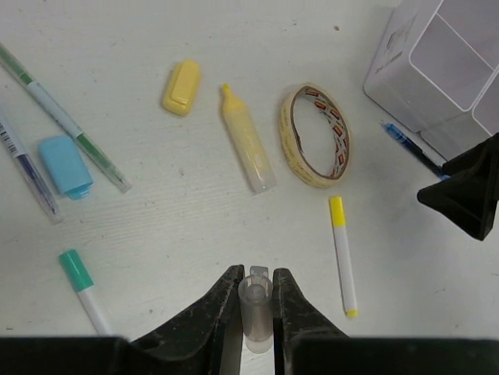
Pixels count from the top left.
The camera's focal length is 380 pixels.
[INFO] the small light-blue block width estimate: 2 centimetres
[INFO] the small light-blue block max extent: 5 centimetres
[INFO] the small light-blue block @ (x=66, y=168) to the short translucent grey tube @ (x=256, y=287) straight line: 21 centimetres
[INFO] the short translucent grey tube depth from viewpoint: 13 centimetres
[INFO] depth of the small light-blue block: 27 centimetres
